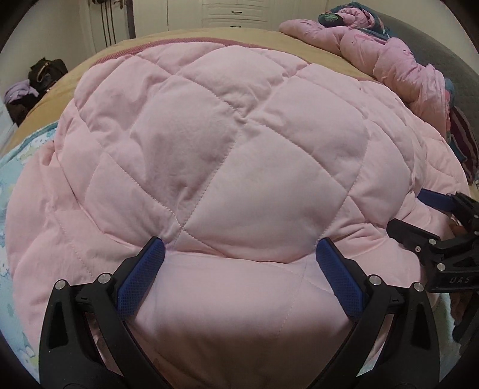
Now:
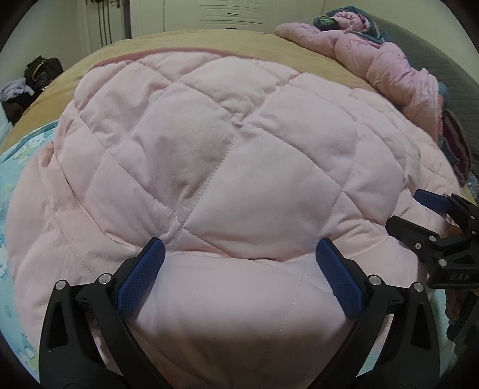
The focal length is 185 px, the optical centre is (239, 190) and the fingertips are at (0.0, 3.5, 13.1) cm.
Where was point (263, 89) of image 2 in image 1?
[269, 81]
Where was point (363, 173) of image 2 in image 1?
[370, 176]
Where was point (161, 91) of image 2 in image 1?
[160, 84]
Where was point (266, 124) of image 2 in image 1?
[271, 121]
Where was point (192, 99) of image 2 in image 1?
[191, 93]
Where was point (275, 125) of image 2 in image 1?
[280, 122]
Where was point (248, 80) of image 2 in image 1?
[253, 71]
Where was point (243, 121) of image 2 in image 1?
[247, 116]
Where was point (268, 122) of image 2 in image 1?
[273, 118]
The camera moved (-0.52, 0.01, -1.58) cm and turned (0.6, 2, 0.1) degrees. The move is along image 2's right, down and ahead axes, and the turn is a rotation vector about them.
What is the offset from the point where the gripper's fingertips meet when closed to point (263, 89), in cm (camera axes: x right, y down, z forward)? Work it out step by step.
Same point in image 1: (269, 81)
Lens distortion: too large to triangulate
Depth by eye ≈ 12.5 cm
Right of the camera ≈ 1.9 cm
Down from the camera ≈ -7.7 cm
Offset = (right, down, depth) − fingertips = (1.9, -7.7, 12.5) − (0.0, 3.5, 13.1) = (1.9, -11.2, -0.6) cm
Between the fingers? no
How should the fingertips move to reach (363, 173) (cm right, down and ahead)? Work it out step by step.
Same point in image 1: (370, 176)
Lens distortion: too large to triangulate
Depth by eye ≈ 11.1 cm
Right of the camera ≈ 9.0 cm
Down from the camera ≈ -1.2 cm
Offset = (right, down, depth) − fingertips = (9.0, -1.2, 11.1) − (0.0, 3.5, 13.1) = (9.0, -4.7, -2.0) cm
Between the fingers? no
